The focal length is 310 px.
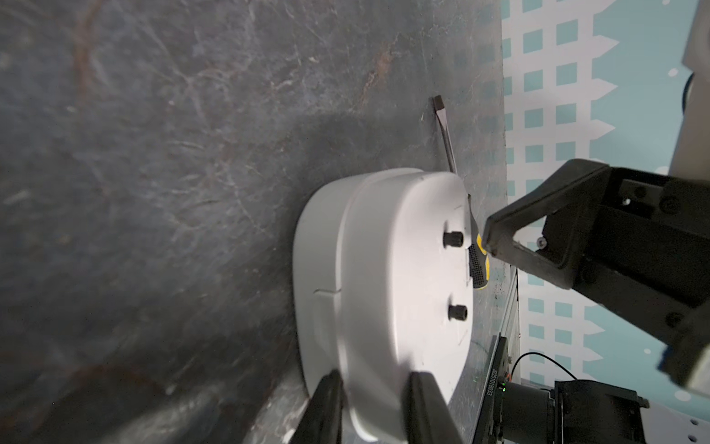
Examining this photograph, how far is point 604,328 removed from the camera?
584 millimetres

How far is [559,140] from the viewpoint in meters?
0.534

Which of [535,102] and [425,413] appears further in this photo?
[535,102]

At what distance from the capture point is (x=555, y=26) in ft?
1.625

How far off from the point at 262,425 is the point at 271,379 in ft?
0.040

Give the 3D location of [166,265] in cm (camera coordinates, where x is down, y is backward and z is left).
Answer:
(0.9, -7.2, 4.3)

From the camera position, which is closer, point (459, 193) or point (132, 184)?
point (132, 184)

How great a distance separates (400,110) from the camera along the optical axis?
174mm

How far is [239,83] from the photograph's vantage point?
8.7 cm

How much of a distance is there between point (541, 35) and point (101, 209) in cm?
64.9

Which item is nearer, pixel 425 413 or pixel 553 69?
pixel 425 413

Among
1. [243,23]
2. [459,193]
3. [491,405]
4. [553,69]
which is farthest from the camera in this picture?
[553,69]

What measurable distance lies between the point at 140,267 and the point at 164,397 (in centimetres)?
2.9

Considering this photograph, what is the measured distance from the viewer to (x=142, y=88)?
0.223 ft

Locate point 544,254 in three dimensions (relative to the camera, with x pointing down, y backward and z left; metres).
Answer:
(0.017, -0.169, -0.108)

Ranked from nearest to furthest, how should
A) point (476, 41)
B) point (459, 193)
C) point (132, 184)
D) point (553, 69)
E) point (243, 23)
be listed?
point (132, 184)
point (243, 23)
point (459, 193)
point (476, 41)
point (553, 69)

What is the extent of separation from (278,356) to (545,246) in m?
0.152

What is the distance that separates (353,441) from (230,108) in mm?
128

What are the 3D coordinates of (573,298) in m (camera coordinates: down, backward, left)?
(0.145, -0.599, -0.441)

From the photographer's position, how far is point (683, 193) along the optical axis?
13.8 centimetres

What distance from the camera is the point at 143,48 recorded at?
0.223 ft

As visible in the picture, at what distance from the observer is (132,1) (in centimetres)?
6.6

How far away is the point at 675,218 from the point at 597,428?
0.286m
